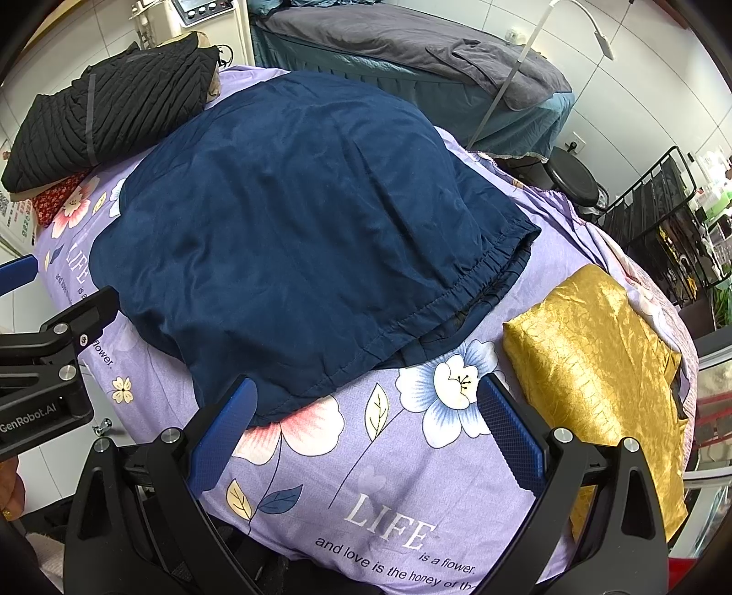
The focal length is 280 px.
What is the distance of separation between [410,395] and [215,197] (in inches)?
11.12

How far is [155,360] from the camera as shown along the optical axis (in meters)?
0.279

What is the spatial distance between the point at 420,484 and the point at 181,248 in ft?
1.099

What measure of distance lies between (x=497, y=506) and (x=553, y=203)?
1.635 feet

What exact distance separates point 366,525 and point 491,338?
26.9 centimetres

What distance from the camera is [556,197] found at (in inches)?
16.21

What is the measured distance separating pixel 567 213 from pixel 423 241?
0.351 metres

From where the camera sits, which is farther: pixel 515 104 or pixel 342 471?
pixel 515 104

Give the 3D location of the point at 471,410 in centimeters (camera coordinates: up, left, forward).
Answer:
(-13.2, -12.4, 29.4)

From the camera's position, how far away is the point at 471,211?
35.4 centimetres

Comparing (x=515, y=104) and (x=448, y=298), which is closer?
(x=448, y=298)

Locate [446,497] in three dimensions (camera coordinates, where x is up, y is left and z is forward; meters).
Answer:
(-0.226, -0.093, 0.250)

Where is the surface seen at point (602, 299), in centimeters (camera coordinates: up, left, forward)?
(-0.3, -31.3, 27.3)

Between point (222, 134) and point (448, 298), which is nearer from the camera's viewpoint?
point (222, 134)

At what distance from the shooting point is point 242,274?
0.232m

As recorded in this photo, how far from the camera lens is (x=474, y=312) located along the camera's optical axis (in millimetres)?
318

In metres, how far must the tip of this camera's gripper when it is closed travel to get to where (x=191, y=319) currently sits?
0.152

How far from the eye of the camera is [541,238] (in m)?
0.391

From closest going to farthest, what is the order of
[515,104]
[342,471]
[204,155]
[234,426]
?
1. [234,426]
2. [204,155]
3. [342,471]
4. [515,104]

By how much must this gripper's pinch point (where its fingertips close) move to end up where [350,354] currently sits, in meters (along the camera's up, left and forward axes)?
(-0.020, 0.015, 0.146)

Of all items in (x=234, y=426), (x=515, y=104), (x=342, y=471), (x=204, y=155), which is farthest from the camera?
(x=515, y=104)

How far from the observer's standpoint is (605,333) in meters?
0.249

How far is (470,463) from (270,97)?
0.458m

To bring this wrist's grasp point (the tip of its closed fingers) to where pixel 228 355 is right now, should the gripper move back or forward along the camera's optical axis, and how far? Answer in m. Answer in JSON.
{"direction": "forward", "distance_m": 0.081}

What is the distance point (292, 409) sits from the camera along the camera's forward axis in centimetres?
26.6

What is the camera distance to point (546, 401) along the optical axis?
0.245 metres

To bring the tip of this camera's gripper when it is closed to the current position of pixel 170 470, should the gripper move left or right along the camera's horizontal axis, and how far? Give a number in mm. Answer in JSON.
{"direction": "left", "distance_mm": 51}
